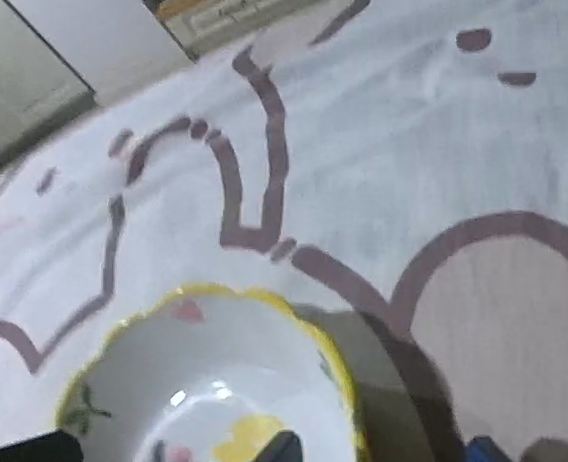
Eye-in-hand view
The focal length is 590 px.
How much distance separates the camera from the spot at pixel (284,270) (cm)?
26.0 centimetres.

Along the viewing direction, how far away is the spot at pixel (413,0) (cm)?
32.8 centimetres.

Can you tell how far the spot at pixel (485,317) is from the camera (cm)?
19.7 centimetres.

